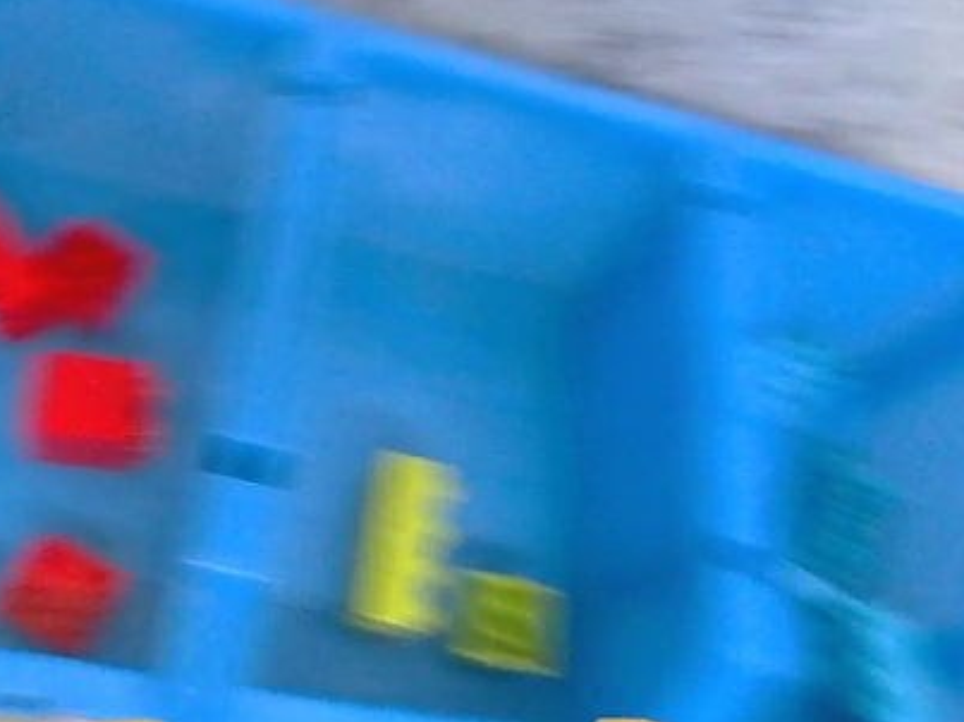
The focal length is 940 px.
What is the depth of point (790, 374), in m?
0.44
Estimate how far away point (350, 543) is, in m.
0.37
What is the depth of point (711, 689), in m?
0.28
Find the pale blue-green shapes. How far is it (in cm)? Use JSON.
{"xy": [847, 563], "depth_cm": 40.7}
